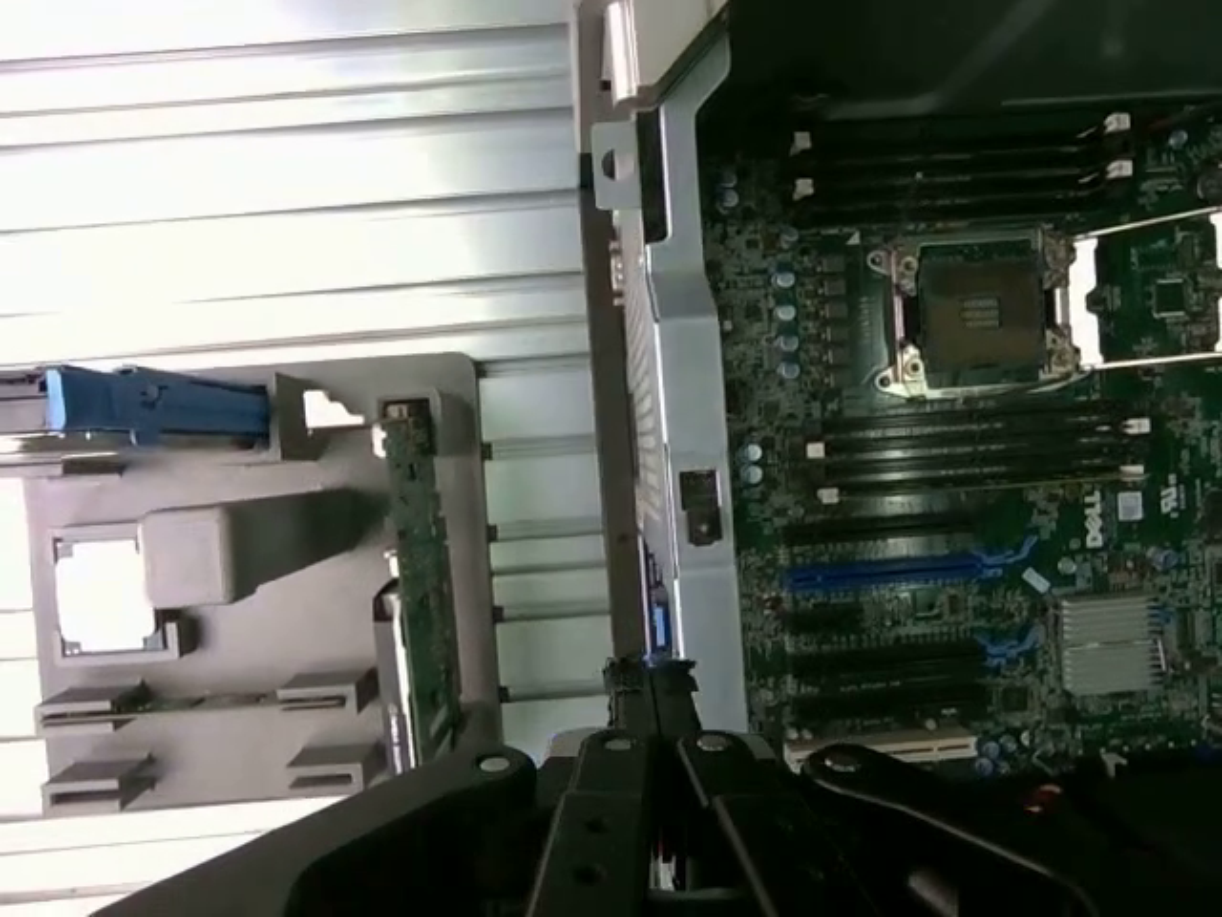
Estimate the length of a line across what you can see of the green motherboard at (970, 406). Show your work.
Real size ≈ 30.1 cm
Endpoints: (961, 123), (982, 774)
Size in the image = √((982 − 961)² + (774 − 123)²) = 651 px
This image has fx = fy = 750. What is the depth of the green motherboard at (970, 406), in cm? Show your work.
Depth = focal length × real size / size in the image = 750 × 30.1 / 651 = 34.7 cm
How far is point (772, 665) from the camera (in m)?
0.350
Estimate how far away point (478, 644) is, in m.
0.362
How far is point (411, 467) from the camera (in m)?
0.296
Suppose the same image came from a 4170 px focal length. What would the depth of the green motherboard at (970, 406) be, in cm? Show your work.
Depth = focal length × real size / size in the image = 4170 × 30.1 / 651 = 192.8 cm
